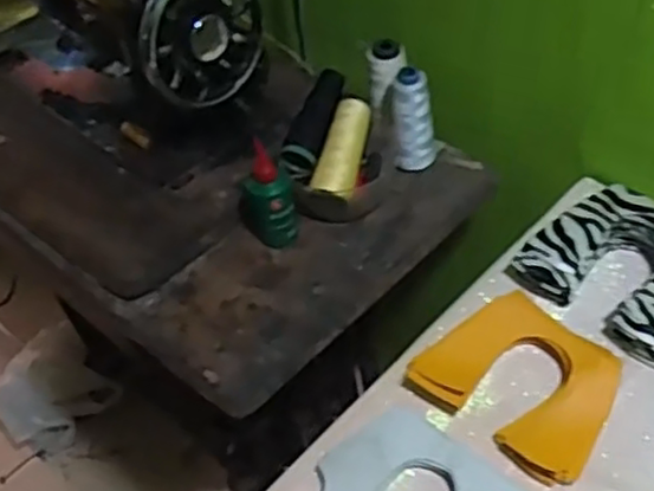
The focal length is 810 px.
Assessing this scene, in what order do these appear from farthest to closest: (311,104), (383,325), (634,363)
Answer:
(383,325), (311,104), (634,363)

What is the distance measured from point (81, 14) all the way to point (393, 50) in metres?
0.442

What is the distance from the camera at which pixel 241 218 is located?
869mm

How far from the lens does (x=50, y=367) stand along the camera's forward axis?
1564 millimetres

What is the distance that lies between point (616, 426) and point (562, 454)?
55mm

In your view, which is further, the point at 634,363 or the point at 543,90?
the point at 543,90

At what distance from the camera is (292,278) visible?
80.4cm

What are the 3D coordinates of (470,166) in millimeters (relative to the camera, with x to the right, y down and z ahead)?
(158, -86, 886)

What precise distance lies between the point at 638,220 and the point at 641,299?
0.090 metres

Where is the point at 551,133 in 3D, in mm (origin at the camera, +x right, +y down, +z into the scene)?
(239, -119, 853)

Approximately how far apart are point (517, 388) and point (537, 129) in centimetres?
31.9

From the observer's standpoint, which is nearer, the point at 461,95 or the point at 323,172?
the point at 323,172

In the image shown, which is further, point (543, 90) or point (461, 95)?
point (461, 95)

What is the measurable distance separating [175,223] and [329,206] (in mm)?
160

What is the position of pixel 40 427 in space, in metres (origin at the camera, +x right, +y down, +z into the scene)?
(-0.539, 0.348, 1.579)

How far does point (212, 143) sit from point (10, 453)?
3.267 feet

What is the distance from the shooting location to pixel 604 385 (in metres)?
0.647

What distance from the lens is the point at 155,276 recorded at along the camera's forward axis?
85.1 cm

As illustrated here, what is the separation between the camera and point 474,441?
63.8 centimetres

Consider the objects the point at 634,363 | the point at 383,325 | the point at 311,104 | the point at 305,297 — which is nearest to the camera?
the point at 634,363

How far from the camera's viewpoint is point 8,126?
40.17 inches

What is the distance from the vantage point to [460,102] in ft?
3.105

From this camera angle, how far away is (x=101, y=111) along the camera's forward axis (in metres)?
1.024
